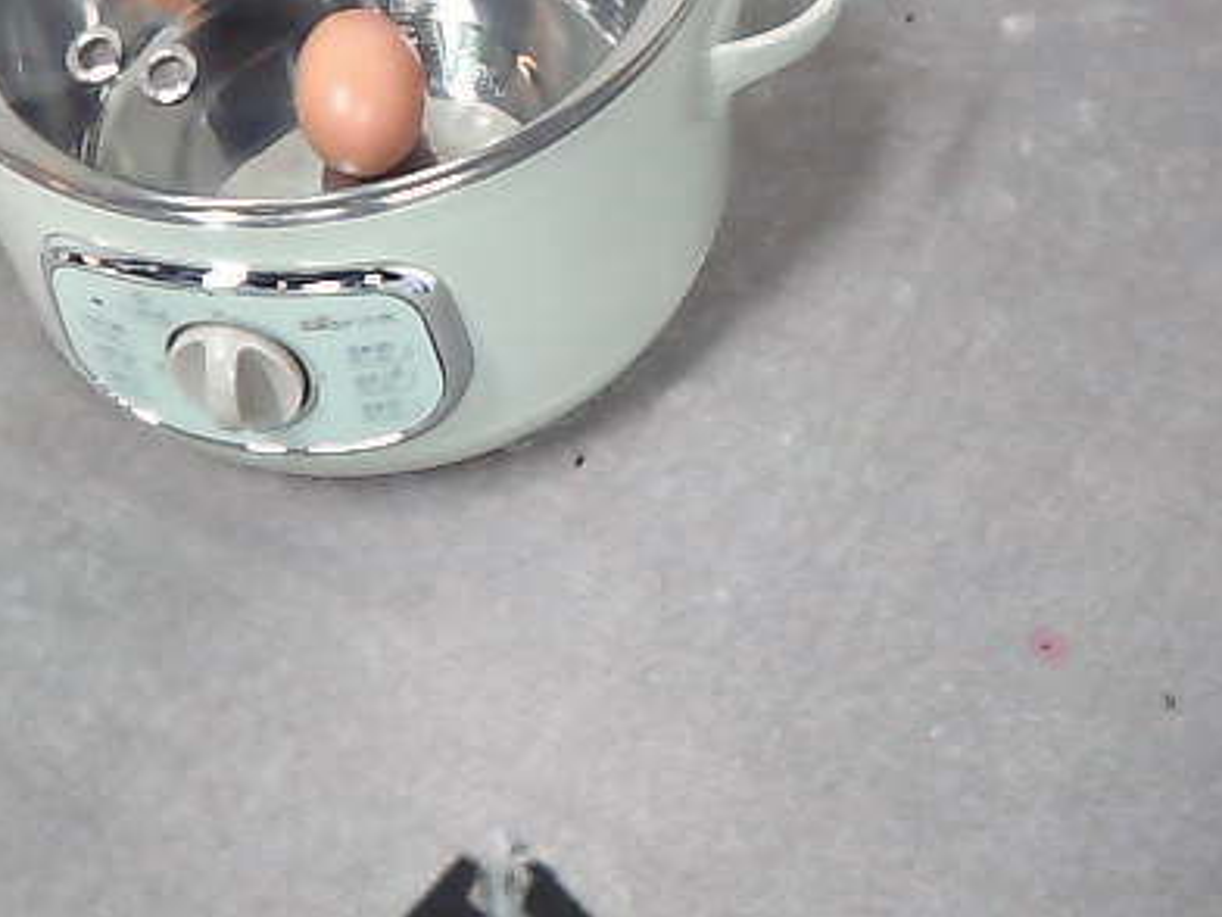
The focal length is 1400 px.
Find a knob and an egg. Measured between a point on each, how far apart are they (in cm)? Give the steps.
Knob: pixel (232, 372), depth ≈ 38.2 cm
Egg: pixel (356, 76), depth ≈ 43.8 cm
Difference across the image ≈ 10.5 cm
Depth difference = 43.8 - 38.2 = 5.6 cm
Straight-line distance = √(difference across the image² + depth difference²) = √(10.5² + 5.6²) = 11.9 cm
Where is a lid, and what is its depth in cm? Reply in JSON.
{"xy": [107, 20], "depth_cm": 46.1}
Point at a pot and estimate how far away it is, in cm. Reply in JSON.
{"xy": [294, 316], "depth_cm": 37.4}
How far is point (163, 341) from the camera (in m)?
0.391
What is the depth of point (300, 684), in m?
0.443
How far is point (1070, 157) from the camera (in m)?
0.511
